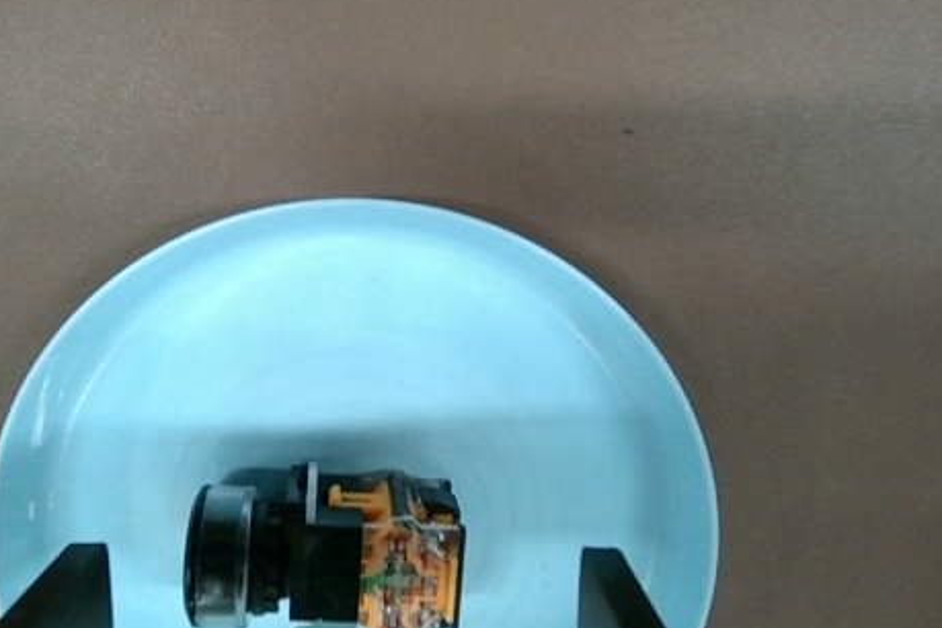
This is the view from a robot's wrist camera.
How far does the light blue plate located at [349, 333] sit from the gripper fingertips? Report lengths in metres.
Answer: 0.065 metres
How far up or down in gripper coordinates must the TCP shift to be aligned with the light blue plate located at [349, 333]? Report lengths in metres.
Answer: 0.047 metres up
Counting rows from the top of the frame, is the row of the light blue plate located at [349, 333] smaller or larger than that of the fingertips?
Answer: smaller
